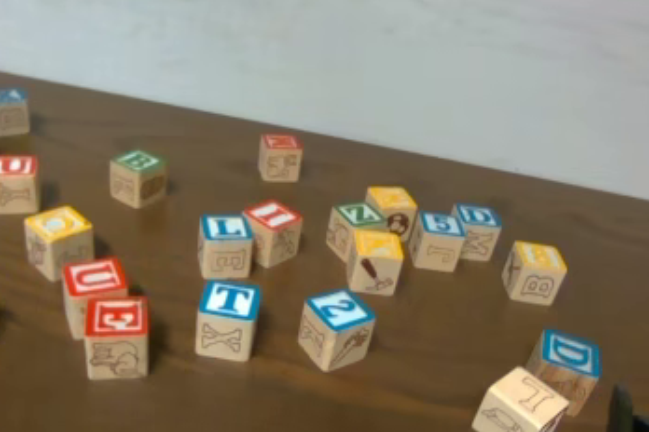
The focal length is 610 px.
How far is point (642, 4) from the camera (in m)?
0.498
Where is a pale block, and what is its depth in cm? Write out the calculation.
Position in the image: (226, 311)
Opposite edges: (220, 358), (232, 283)
Apparent span = sqrt((232 - 220)**2 + (358 - 283)**2) = 76 px
Actual span ~ 4.1 cm
Distance = focal length * actual span / apparent span = 610 * 4.1 / 76 = 32.9 cm
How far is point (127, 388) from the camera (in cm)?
30.1
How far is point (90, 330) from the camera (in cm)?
28.8
